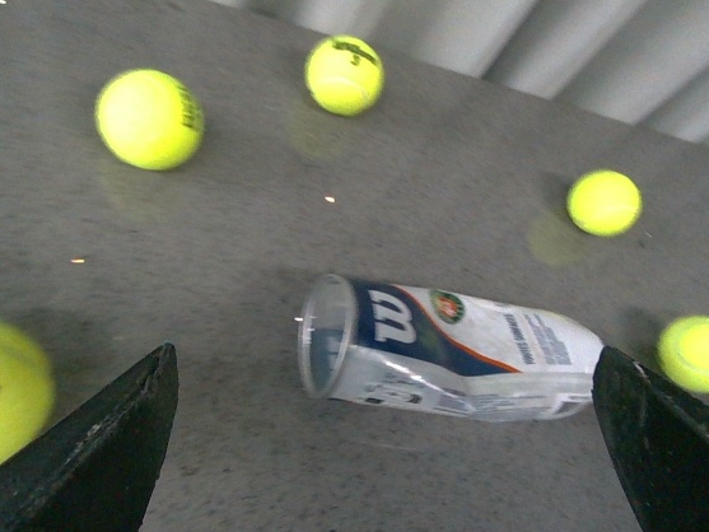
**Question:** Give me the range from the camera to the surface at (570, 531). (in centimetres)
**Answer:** 36.4cm

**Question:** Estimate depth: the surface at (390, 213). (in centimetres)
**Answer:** 45.2cm

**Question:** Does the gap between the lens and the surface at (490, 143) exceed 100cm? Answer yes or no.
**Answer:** No

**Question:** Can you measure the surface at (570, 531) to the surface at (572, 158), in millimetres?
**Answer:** 440mm

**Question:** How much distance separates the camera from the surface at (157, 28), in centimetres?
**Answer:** 45.0cm

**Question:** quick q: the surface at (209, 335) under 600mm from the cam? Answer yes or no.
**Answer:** Yes

